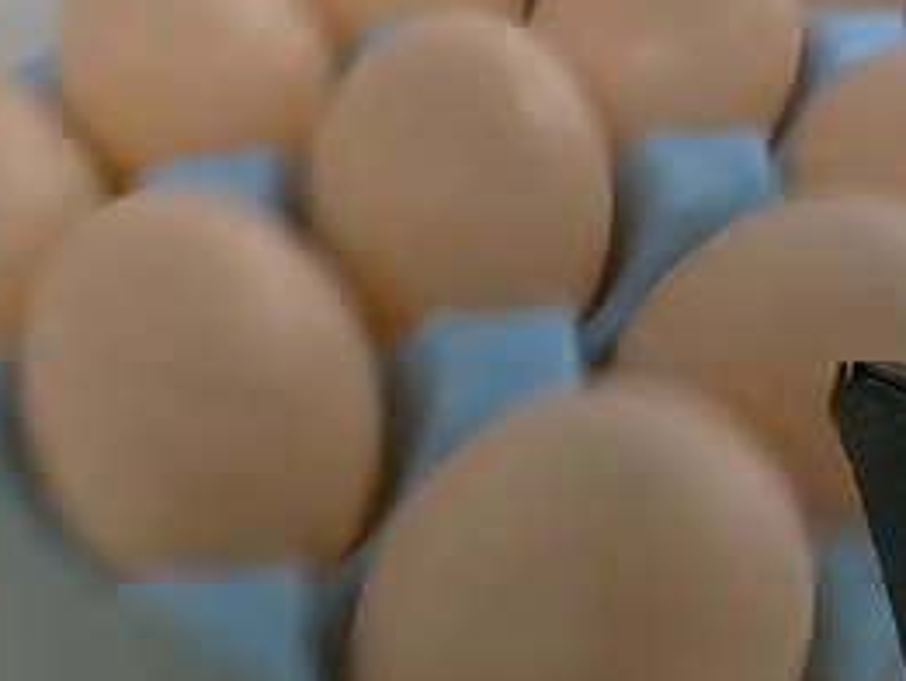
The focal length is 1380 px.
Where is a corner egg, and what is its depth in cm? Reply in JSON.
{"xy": [584, 613], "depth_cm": 10.8}
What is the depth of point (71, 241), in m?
0.154
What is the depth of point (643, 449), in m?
0.114
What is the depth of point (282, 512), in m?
0.133
